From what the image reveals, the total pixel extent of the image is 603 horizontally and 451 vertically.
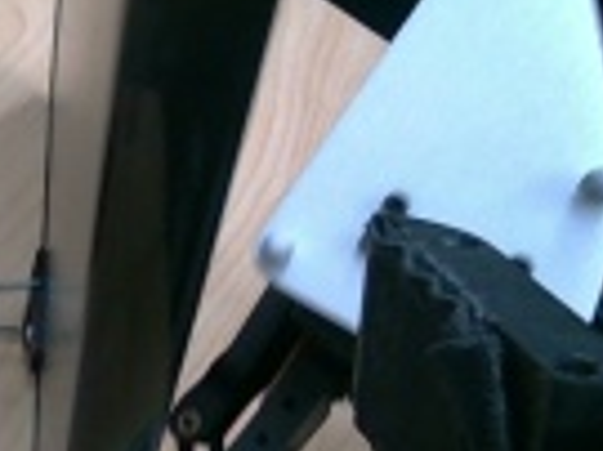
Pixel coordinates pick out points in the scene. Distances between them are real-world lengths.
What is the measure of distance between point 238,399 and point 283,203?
0.236ft

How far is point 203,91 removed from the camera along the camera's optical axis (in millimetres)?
76

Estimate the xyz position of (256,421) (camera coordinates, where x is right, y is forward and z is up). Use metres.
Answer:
(-0.011, 0.220, -0.044)

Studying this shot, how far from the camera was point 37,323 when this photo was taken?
330 millimetres

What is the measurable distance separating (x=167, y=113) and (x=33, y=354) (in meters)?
0.276

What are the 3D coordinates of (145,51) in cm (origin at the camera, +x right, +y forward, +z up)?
(-1.2, 7.5, 1.3)

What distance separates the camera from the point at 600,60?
6.70 inches

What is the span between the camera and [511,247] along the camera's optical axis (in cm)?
16.6

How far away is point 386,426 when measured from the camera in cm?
10.3

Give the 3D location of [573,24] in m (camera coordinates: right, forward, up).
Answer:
(0.042, 0.171, 0.032)

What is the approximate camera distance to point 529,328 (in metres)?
0.087

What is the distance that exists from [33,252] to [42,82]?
0.108 m

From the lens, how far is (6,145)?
39.9cm

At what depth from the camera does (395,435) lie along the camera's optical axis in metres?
0.101

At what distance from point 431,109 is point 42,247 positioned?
0.216m

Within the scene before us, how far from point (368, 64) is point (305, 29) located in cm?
4.4

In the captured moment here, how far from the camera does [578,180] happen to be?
0.167 meters
